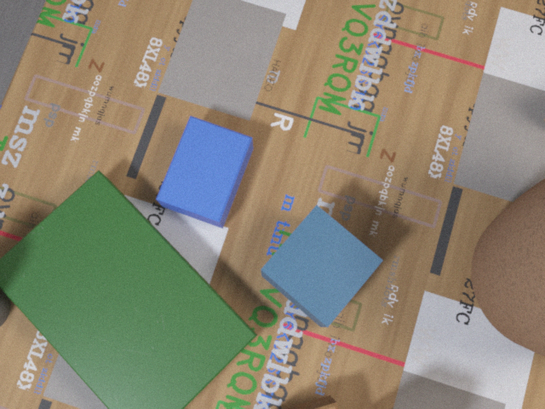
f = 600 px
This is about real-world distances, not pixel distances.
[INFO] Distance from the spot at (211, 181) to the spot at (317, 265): 7.3 centimeters
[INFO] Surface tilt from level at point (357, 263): 0 deg
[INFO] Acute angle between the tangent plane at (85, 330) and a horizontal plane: 0 deg
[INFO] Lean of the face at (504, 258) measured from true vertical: 3 deg
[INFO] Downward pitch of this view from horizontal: 79 deg
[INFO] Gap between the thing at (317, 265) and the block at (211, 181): 3.4 centimeters
